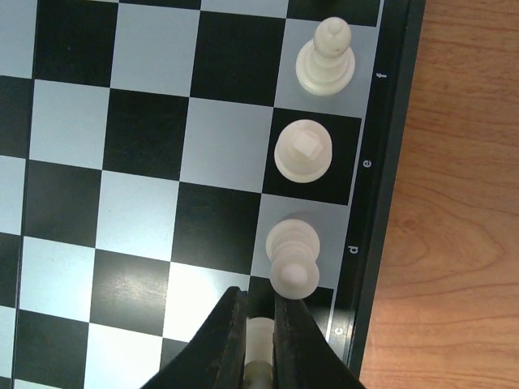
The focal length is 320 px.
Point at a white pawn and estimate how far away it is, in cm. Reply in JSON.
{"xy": [325, 64], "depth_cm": 9.4}
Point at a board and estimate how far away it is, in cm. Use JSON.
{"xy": [147, 109], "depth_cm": 12.0}
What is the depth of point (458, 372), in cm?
13.3
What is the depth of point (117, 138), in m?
0.122
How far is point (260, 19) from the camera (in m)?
0.114
